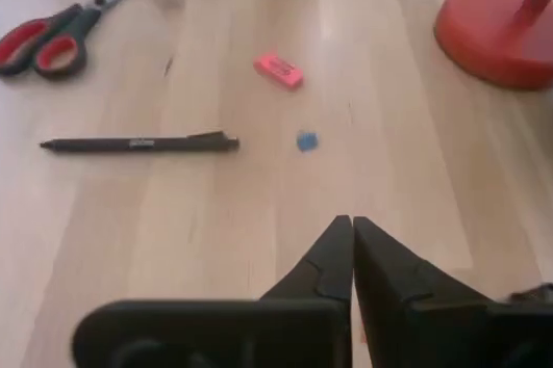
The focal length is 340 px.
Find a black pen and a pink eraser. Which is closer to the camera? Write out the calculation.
Black pen: at (144, 145), depth ~ 25.7 cm
Pink eraser: at (279, 69), depth ~ 30.7 cm
Compare the depths: 25.7 < 30.7
Answer: black pen
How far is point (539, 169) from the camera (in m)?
0.28
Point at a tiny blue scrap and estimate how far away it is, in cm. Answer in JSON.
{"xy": [306, 141], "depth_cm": 27.6}
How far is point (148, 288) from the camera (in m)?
0.21
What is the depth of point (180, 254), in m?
0.22
